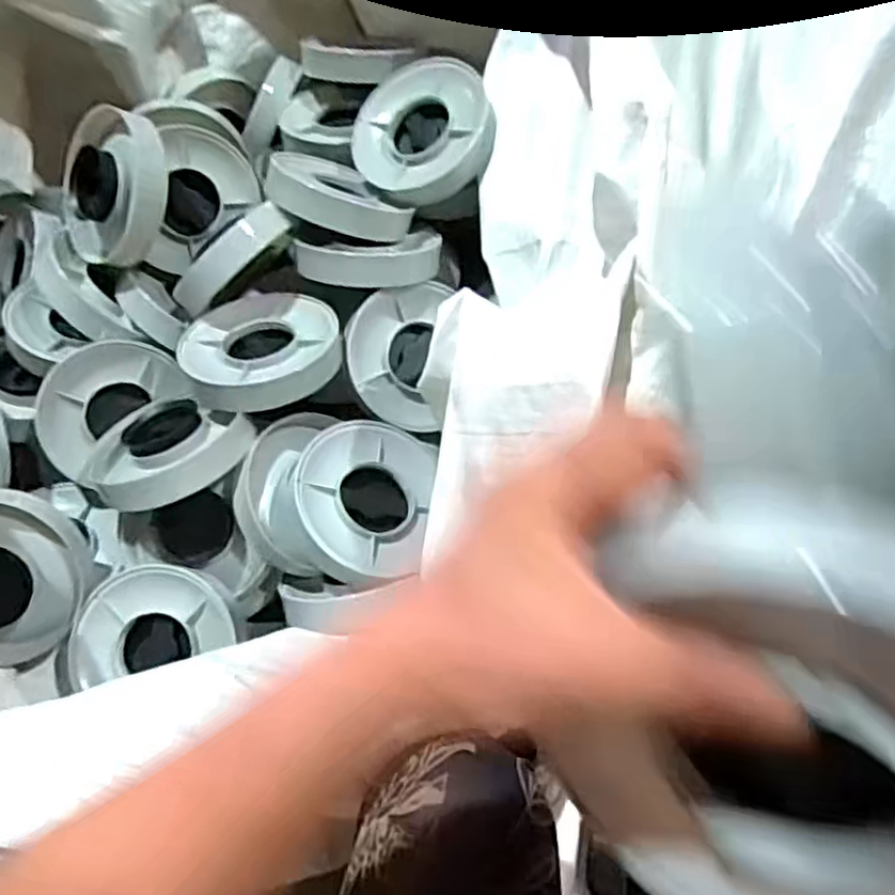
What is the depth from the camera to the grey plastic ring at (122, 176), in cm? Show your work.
Edge pixels: (125, 110), (105, 265)
Actual size across the line of sight ≈ 16.3 cm
Size in pixels = √((125 - 105)² + (265 - 110)²) = 156 px
Focal length ≈ 740 px
Distance from the camera = focal length × actual size / size in pixels = 740 × 16.3 / 156 = 77.3 cm
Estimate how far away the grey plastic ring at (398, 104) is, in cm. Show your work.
Edge pixels: (423, 58), (423, 207)
Actual size across the line of sight ≈ 15.9 cm
Size in pixels = 207 - 58 = 149 px
Distance from the camera = focal length × actual size / size in pixels = 740 × 15.9 / 149 = 79.0 cm
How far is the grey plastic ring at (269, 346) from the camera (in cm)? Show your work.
Edge pixels: (175, 355), (343, 355)
Actual size across the line of sight ≈ 16.7 cm
Size in pixels = 343 - 175 = 168 px
Distance from the camera = focal length × actual size / size in pixels = 740 × 16.7 / 168 = 73.6 cm
